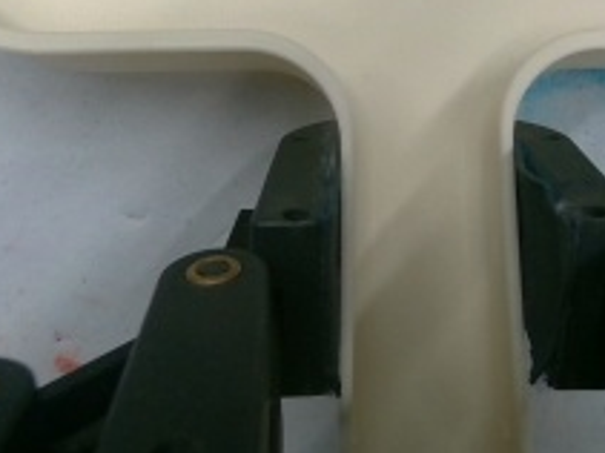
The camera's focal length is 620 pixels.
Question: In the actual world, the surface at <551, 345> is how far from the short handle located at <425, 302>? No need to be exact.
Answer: 27mm

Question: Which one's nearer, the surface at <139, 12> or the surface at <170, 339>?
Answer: the surface at <170, 339>

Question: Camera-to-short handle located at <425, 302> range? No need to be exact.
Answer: 96mm

